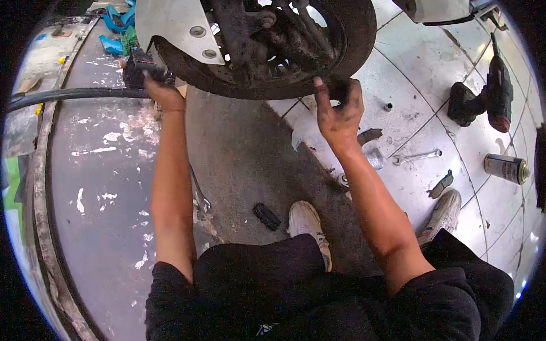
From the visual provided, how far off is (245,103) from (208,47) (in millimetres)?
430

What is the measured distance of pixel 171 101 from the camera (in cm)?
30.1

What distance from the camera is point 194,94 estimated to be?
728 millimetres

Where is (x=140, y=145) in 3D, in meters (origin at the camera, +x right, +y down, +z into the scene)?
(-0.680, -0.126, 0.728)

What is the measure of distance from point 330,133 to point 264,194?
0.39 metres

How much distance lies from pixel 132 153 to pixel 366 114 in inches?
38.57

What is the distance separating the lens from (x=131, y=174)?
615 millimetres

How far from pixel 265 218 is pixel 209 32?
1.923ft

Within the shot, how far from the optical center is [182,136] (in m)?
0.33

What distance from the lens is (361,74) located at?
419mm

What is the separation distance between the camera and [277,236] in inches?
24.37

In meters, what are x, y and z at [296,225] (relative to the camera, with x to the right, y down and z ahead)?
(0.071, 0.169, 0.528)

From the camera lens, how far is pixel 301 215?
0.52m

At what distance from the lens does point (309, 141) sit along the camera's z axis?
517 mm

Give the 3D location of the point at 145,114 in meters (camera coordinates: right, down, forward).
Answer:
(-0.787, -0.343, 0.857)

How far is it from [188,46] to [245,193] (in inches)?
21.31

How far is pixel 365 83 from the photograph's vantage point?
0.42 meters

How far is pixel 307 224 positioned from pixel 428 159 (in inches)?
16.28
